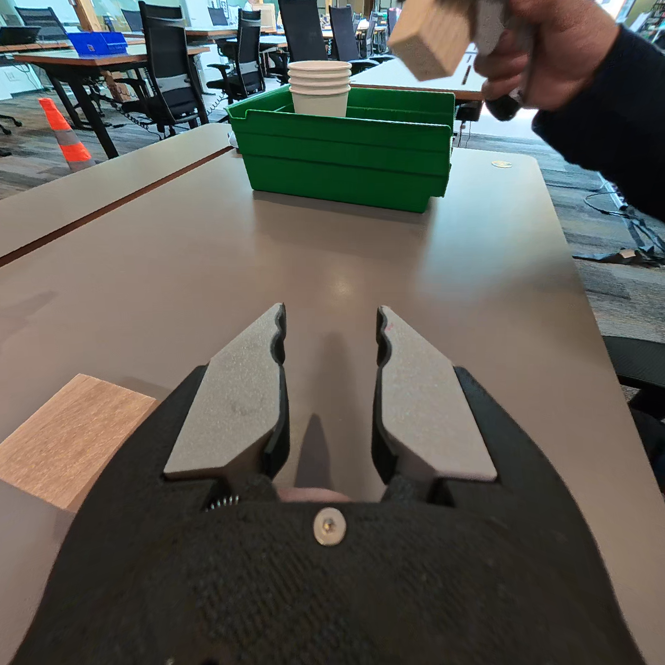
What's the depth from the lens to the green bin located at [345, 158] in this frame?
35.5 centimetres
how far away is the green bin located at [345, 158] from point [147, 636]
41.4 centimetres
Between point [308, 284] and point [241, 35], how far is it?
384.4 centimetres
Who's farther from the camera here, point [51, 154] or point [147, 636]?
point [51, 154]
